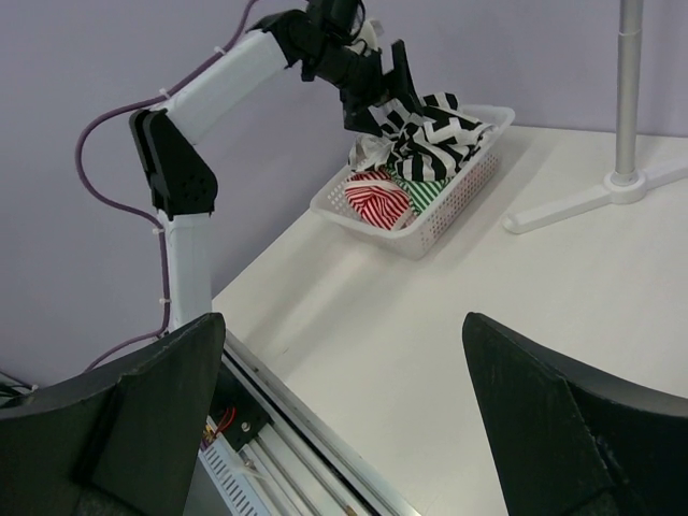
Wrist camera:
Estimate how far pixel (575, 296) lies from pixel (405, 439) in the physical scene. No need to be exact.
297 millimetres
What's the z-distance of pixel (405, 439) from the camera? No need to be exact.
534 millimetres
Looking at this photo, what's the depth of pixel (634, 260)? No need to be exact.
564 millimetres
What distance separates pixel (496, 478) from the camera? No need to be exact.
460 millimetres
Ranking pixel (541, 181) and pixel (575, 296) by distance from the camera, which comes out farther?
pixel (541, 181)
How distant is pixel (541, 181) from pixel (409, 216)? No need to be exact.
245 millimetres
